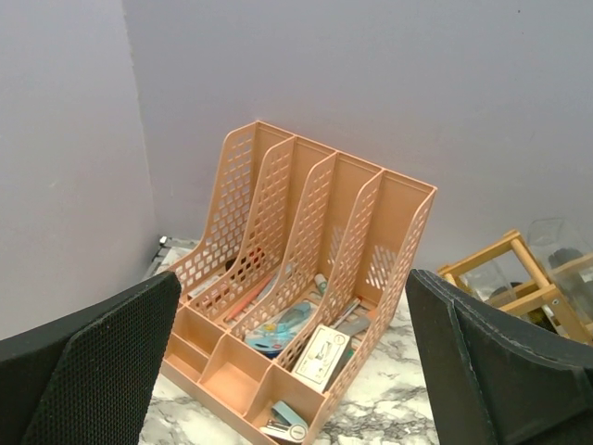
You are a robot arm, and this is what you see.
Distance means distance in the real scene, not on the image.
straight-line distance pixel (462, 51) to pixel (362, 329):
46.5 centimeters
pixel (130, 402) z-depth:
10.9 centimeters
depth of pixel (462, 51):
57.8 centimeters
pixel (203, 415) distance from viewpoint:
54.4 centimeters
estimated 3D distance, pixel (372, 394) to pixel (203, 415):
24.5 centimeters
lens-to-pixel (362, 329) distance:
68.2 centimeters
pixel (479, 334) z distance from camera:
8.6 centimeters
